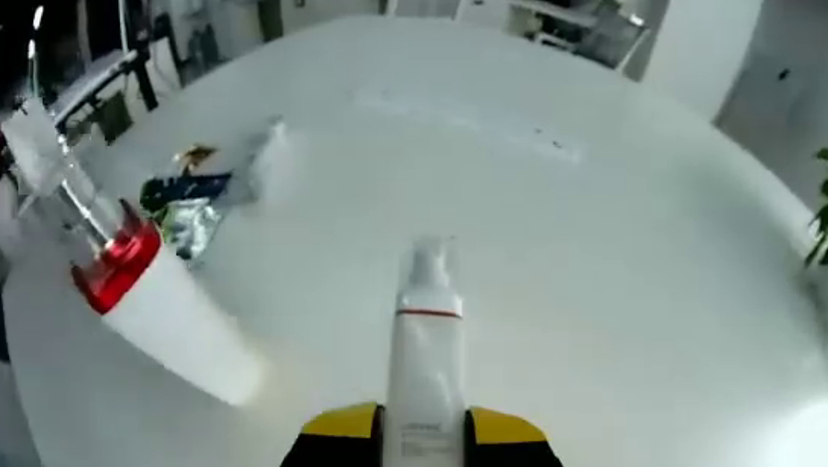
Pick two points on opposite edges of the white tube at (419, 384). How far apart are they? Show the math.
Real size ≈ 2.6 cm
Edge pixels: (389, 384), (461, 384)
Size in pixels = 461 − 389 = 72 px
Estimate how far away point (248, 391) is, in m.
0.156
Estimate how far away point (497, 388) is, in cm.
17.8
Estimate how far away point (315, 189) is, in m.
0.269
